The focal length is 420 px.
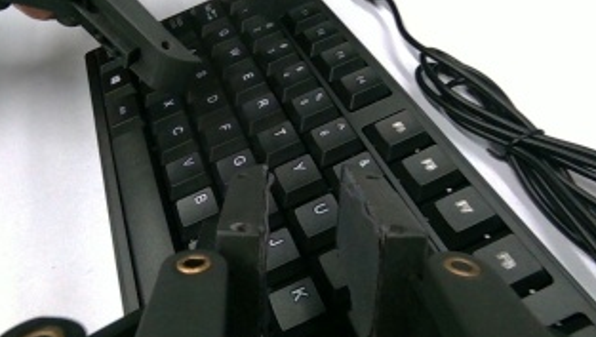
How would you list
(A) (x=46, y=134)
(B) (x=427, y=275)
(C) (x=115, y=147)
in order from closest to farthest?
(B) (x=427, y=275), (C) (x=115, y=147), (A) (x=46, y=134)

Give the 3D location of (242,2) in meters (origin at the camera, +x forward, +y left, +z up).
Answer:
(0.220, 0.030, 0.089)

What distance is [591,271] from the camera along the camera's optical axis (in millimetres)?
141

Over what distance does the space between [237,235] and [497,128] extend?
13.2cm

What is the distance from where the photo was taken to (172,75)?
14.1 cm

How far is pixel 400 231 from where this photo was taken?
70 mm

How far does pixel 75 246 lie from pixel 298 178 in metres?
0.101

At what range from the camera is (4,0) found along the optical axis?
0.131 m

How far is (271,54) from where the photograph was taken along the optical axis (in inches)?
7.55

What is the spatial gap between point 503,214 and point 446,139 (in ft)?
0.109

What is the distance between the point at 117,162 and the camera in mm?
170

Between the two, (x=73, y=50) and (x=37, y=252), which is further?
(x=73, y=50)

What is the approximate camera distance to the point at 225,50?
199mm

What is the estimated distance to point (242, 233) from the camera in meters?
0.068

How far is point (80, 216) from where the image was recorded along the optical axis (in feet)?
0.579

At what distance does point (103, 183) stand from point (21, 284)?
0.175 feet

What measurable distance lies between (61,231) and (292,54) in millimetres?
130

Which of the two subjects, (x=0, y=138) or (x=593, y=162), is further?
(x=0, y=138)

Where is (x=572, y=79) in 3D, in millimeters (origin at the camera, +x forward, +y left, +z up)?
(189, -118, 39)

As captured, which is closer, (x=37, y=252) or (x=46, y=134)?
(x=37, y=252)

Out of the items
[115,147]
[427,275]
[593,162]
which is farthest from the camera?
[115,147]

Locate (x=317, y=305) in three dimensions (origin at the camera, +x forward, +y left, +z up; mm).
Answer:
(124, -5, -41)

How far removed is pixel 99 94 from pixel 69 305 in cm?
10.3
